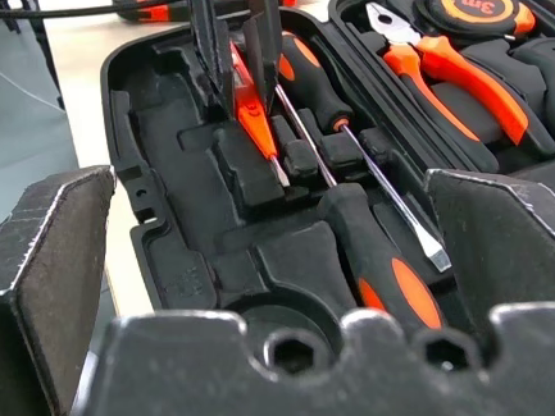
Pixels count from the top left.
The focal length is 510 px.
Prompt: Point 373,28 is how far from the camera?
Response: About 0.316 metres.

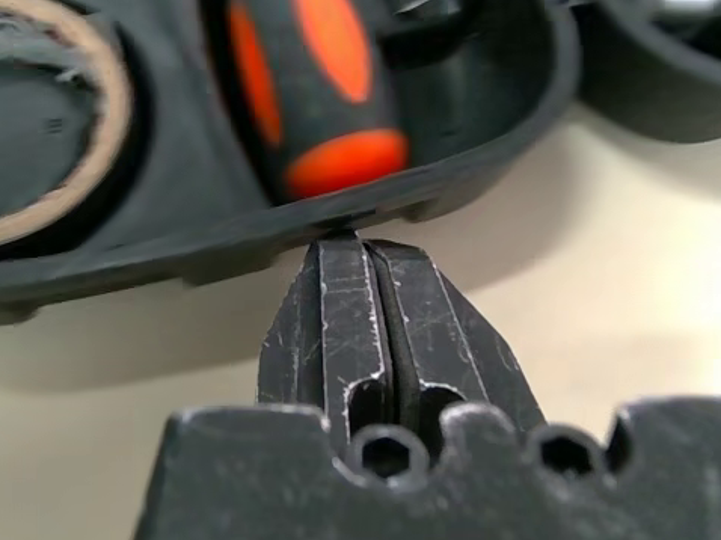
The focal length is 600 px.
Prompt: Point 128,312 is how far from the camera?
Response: About 0.113 metres.

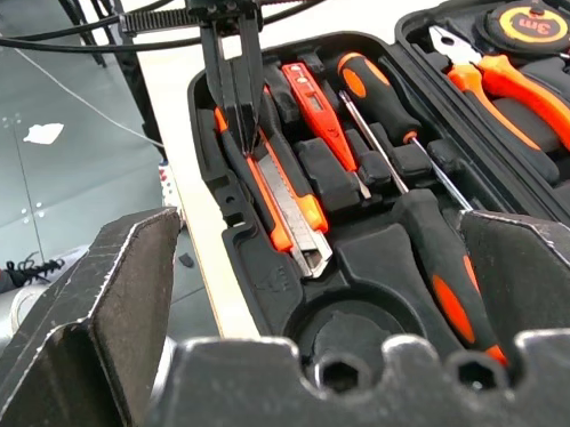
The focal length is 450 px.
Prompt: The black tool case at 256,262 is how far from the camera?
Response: About 0.215 metres.

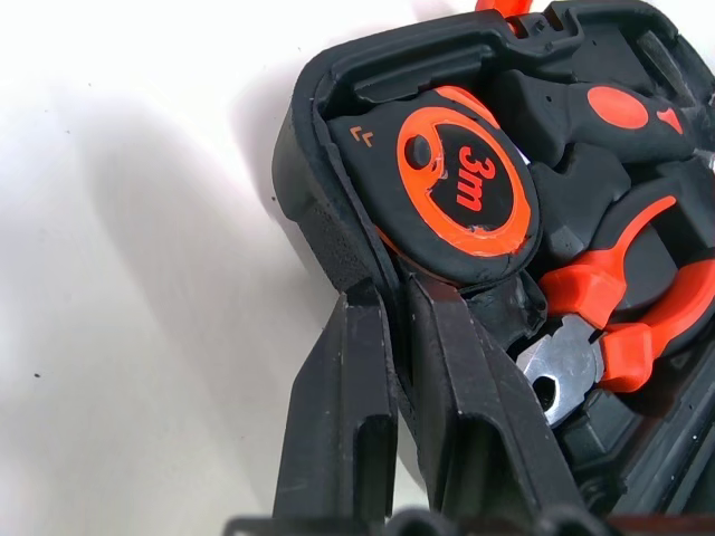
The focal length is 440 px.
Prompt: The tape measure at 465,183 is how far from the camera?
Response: About 0.112 metres.

